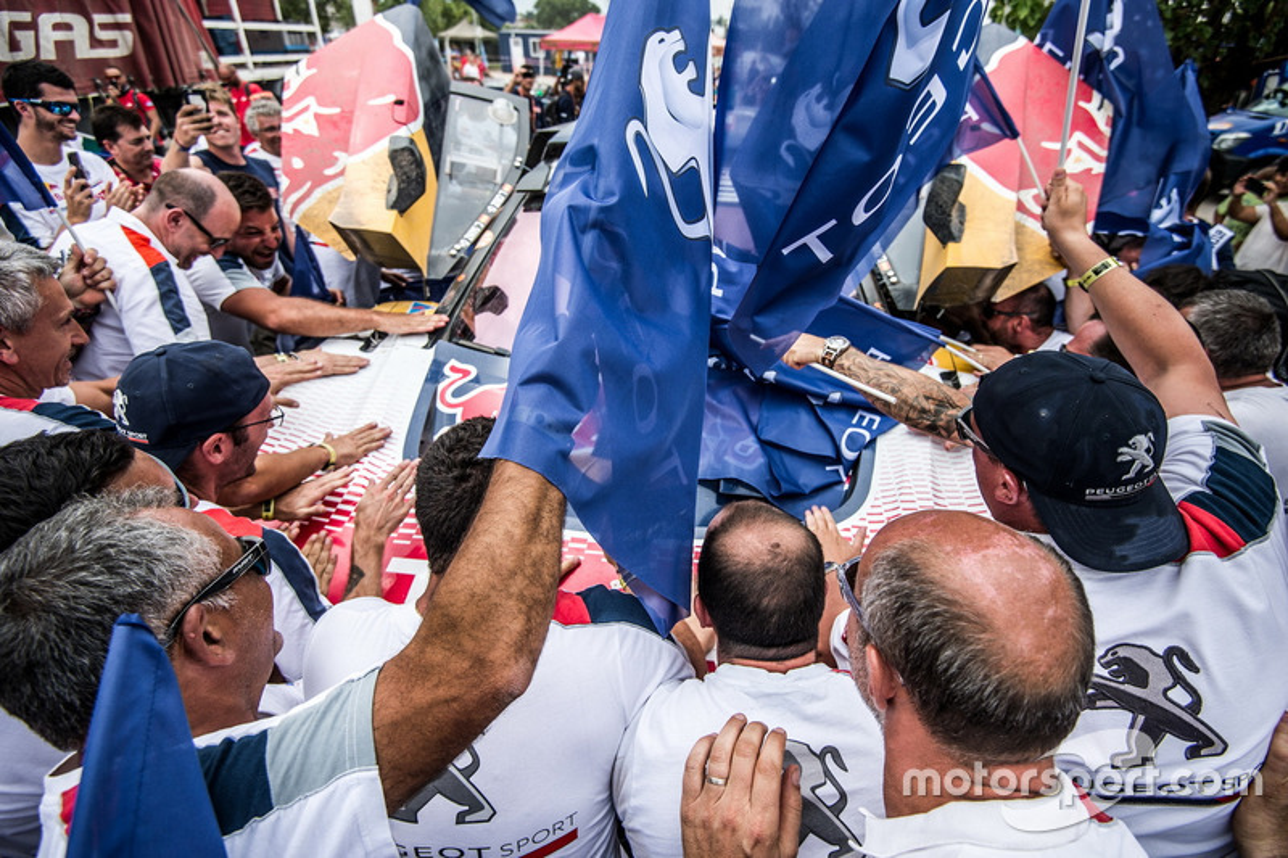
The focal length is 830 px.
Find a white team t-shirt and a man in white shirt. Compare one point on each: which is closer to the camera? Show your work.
White team t-shirt: at (530, 736), depth ~ 88.7 cm
Man in white shirt: at (945, 701), depth ~ 70.1 cm
Depths: 70.1 < 88.7
Closer to the camera: man in white shirt
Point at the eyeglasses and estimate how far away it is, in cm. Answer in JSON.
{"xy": [226, 578], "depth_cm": 83.3}
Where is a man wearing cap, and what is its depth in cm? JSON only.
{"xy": [216, 454], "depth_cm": 136.3}
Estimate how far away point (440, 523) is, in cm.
105.0
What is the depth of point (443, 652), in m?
0.614
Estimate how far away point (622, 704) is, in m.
0.943
